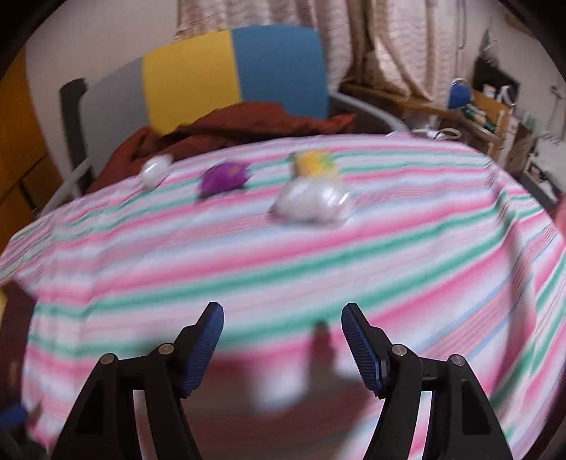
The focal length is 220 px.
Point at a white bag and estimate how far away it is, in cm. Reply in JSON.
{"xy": [312, 206], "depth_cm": 19.3}
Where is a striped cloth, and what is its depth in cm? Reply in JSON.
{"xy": [248, 269], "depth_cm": 17.5}
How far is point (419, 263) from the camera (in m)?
0.169
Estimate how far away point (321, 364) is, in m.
0.122
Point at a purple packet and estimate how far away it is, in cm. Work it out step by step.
Position in the image: (223, 181)
Opposite edges: (198, 185), (248, 170)
Span in the image = √((248 - 198)² + (185 - 170)²) = 52 px
True span ≈ 6.1 cm
Depth = focal length × true span / span in the image = 220 × 6.1 / 52 = 25.8 cm
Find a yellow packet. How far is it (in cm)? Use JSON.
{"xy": [313, 163], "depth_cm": 25.2}
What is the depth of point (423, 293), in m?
0.148
